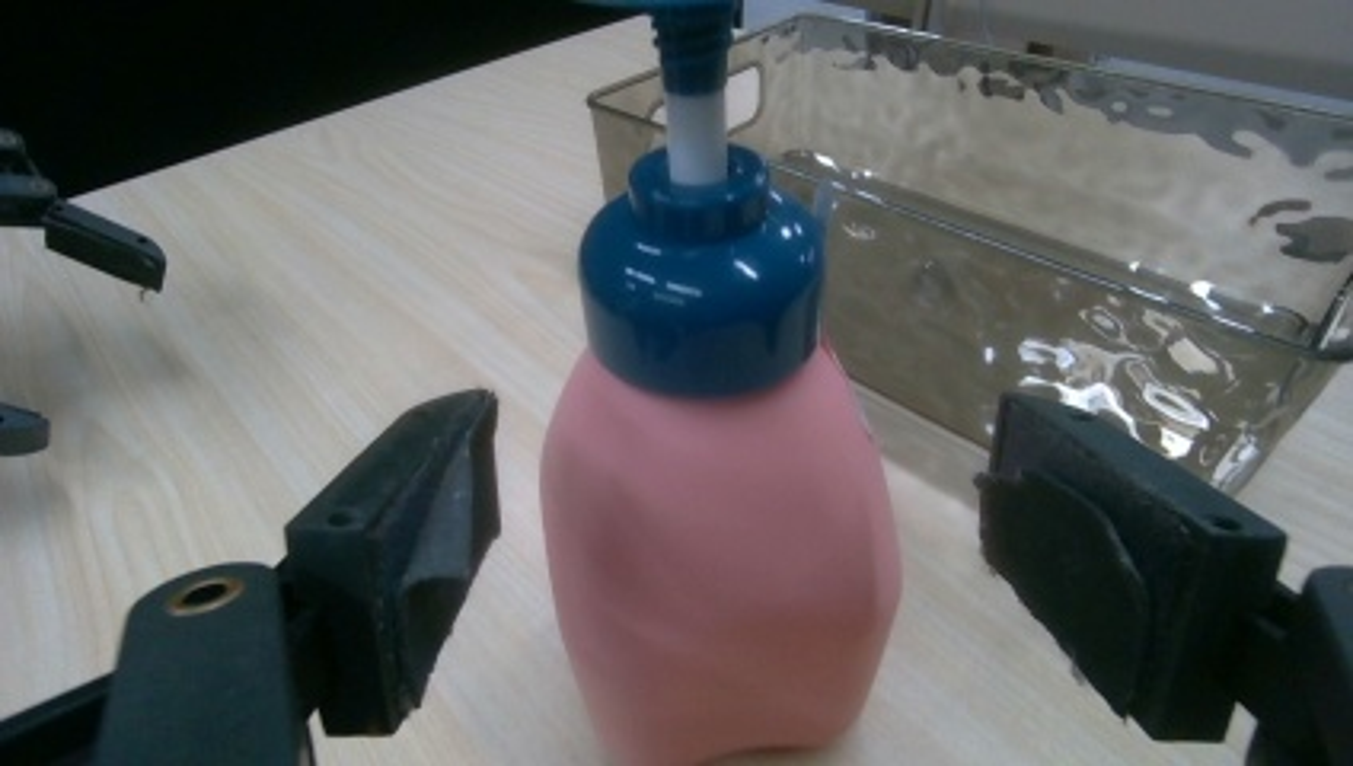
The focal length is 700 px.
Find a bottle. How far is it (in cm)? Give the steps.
Location: (719, 534)
Opposite edges: (560, 400), (835, 361)
Span in pixels = √((835 − 560)² + (400 − 361)²) = 278 px
Real span ≈ 4.7 cm
Depth = focal length × real span ÷ span in pixels = 700 × 4.7 ÷ 278 = 11.8 cm
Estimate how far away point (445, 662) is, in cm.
19.4
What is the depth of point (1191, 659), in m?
0.067
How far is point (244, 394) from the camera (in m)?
0.283
